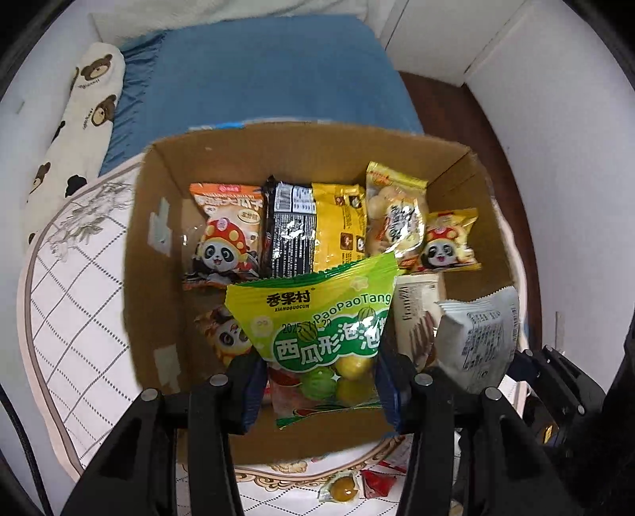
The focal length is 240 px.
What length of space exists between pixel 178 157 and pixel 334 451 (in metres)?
0.257

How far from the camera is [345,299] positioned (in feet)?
0.306

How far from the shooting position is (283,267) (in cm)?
22.0

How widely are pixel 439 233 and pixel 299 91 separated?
71.5 centimetres

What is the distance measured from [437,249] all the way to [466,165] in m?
0.108

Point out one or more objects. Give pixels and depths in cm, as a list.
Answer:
- green candy bag (318, 318): 9.1 cm
- orange panda bag (222, 230): 21.6 cm
- yellow pack (339, 226): 23.5 cm
- open cardboard box (167, 246): 19.6 cm
- black bar (292, 226): 22.4 cm

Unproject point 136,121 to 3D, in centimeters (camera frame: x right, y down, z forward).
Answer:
(-63.8, -51.6, 56.7)

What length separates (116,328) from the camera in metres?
0.188

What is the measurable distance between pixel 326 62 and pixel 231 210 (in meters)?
0.877

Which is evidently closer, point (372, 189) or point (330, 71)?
point (372, 189)

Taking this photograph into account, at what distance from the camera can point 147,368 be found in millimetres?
131

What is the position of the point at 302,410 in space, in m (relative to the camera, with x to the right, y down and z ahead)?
(-0.007, 0.064, 0.097)

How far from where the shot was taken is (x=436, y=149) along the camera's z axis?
8.41 inches

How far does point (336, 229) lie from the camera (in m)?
0.233

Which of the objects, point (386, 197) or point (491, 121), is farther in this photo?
point (491, 121)

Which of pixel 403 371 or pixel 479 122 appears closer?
pixel 403 371

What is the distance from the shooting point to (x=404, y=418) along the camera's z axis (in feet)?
0.205

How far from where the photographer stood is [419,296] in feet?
0.791
